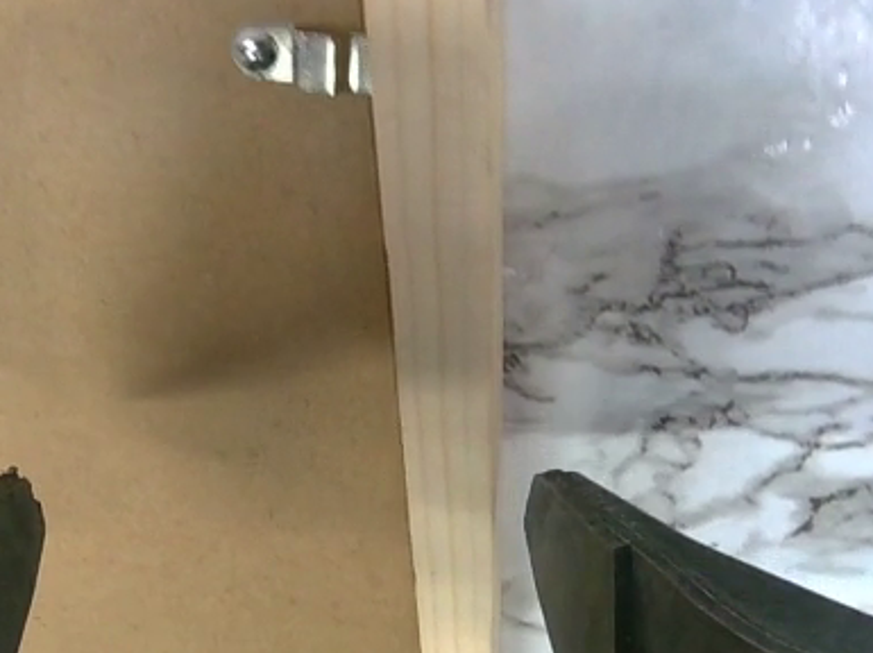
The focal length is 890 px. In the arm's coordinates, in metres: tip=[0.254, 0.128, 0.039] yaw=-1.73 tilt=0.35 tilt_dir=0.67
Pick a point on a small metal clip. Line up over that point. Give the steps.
Small metal clip: pixel (270, 53)
Where the gripper would land: (298, 456)
Error right in the picture: about -0.002 m
Error up in the picture: about 0.070 m
Picture right, in the arm's axes = (cos(yaw), sin(yaw)) = (cos(-1.73), sin(-1.73)) = (-0.159, -0.987)
Picture up, in the arm's axes = (-sin(yaw), cos(yaw)) = (0.987, -0.159)
Move = error right * picture right + error up * picture up = -0.002 * (-0.159, -0.987) + 0.070 * (0.987, -0.159) = (0.069, -0.009) m
Goal = tip + move = (0.254, 0.128) + (0.069, -0.009) = (0.323, 0.119) m
Distance to move = sqrt(0.069^2 + (-0.009)^2) = 0.070 m
Lined up before the move (within 0.02 m)? 0.070 >= 0.02, so no
